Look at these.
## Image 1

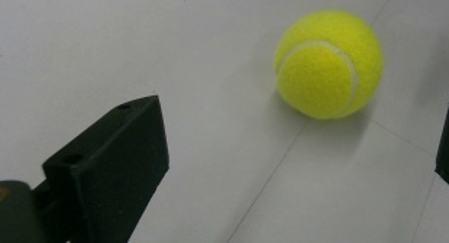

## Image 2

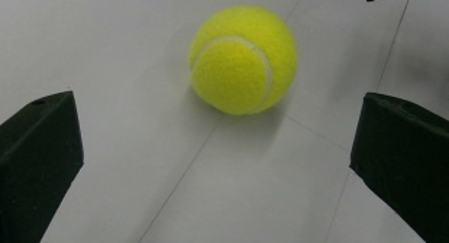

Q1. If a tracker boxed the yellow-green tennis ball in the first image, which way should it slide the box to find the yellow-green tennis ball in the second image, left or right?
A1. Left.

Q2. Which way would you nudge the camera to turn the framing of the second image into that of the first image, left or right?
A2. Left.

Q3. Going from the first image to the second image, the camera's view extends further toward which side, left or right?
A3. Right.

